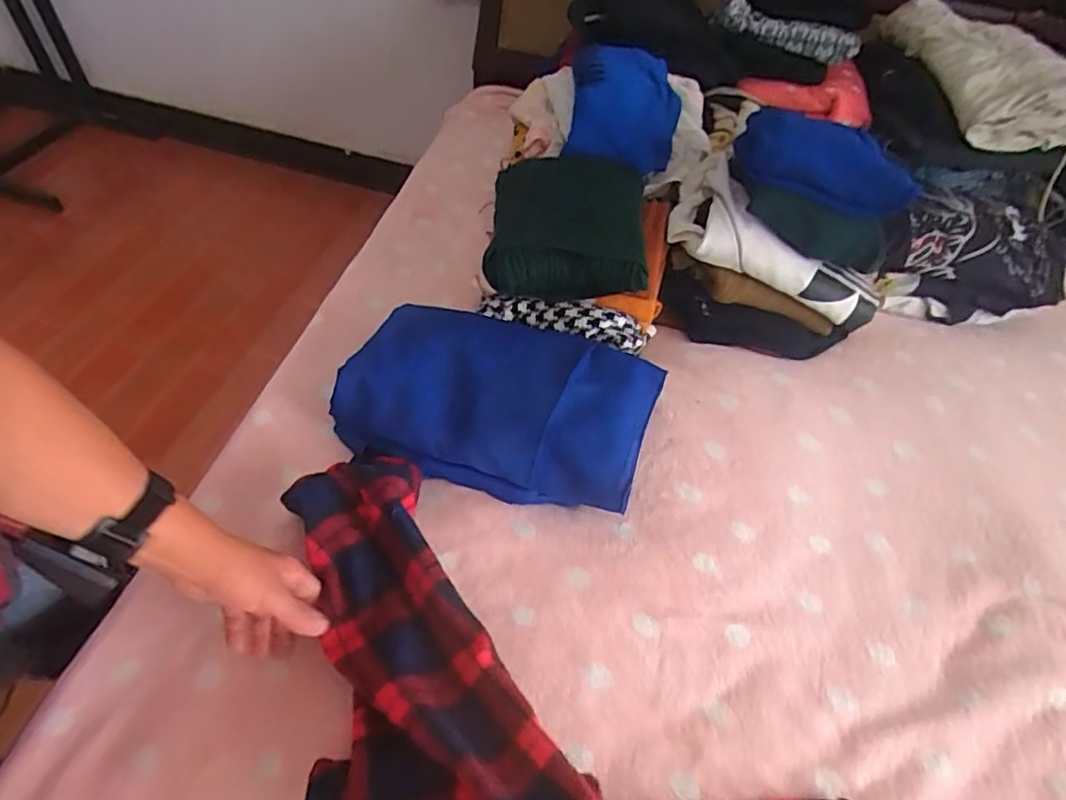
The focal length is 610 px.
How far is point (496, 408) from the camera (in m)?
0.635
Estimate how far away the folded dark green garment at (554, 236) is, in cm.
75.1
